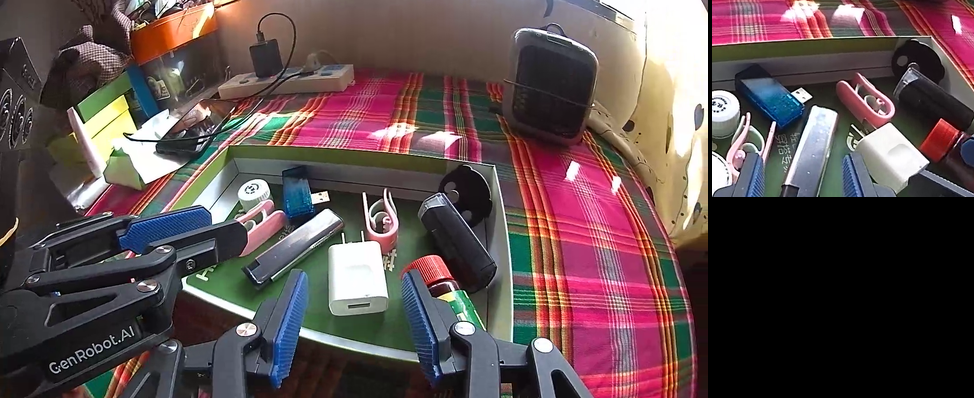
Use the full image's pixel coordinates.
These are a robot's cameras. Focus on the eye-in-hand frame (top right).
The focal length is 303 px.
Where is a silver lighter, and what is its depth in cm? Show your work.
Pixel: (809, 155)
Opposite edges: (794, 155), (826, 165)
Apparent span = sqrt((826 - 794)**2 + (165 - 155)**2) = 34 px
Physical span ~ 2.0 cm
Depth = focal length * physical span / apparent span = 303 * 2.0 / 34 = 17.8 cm
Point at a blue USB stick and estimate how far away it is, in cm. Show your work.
Pixel: (770, 94)
Opposite edges: (755, 108), (780, 82)
Apparent span = sqrt((780 - 755)**2 + (108 - 82)**2) = 36 px
Physical span ~ 2.5 cm
Depth = focal length * physical span / apparent span = 303 * 2.5 / 36 = 21.0 cm
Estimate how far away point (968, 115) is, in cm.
20.3
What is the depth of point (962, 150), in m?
0.159
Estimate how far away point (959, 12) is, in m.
0.402
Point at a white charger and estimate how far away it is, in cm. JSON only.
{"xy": [891, 155], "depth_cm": 17.8}
